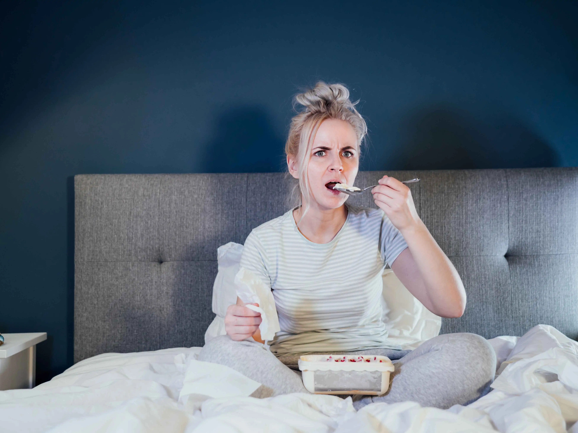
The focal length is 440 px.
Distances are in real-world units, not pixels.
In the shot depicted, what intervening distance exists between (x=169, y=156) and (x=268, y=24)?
2.37 ft

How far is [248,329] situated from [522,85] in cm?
164

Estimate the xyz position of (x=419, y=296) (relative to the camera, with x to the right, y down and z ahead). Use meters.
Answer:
(0.37, 0.23, 1.24)

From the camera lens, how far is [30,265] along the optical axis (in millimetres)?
1866

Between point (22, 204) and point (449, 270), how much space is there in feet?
5.65

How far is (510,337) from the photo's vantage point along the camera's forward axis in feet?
5.10

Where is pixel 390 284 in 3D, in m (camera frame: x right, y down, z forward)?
(0.38, 0.26, 1.64)

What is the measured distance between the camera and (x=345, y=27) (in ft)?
6.30

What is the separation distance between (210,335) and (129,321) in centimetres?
42

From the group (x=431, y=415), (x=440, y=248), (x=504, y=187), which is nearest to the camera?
(x=431, y=415)

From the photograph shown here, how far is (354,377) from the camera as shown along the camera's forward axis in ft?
3.20

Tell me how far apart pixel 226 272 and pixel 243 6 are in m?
1.17

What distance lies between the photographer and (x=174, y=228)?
5.84 feet

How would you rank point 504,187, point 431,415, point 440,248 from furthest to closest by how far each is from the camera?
point 504,187, point 440,248, point 431,415

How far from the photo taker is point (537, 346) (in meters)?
1.26

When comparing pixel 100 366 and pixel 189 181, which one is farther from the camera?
pixel 189 181

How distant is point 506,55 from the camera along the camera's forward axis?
6.27 ft

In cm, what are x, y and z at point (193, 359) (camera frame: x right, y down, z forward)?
(-24, 35, 109)

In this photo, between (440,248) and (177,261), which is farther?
(177,261)

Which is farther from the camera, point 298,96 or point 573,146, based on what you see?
point 573,146

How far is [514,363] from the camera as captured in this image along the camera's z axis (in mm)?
991

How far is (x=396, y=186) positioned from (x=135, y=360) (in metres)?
1.00

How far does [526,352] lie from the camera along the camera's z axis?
1243 millimetres
